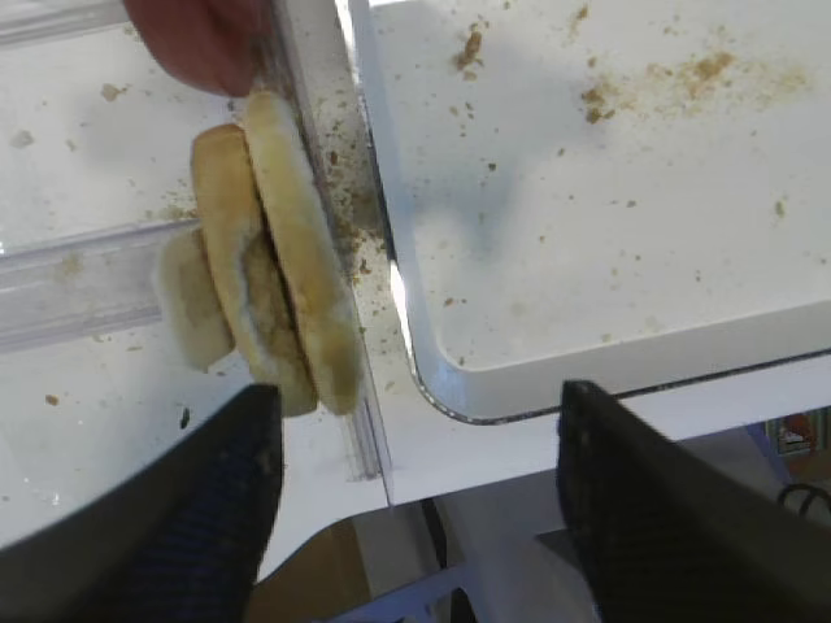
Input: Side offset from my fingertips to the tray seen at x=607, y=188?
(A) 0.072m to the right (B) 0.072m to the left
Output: (A)
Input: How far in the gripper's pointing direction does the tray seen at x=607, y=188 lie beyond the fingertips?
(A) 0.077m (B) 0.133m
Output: (B)
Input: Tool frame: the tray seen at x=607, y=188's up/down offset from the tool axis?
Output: 0.015m up
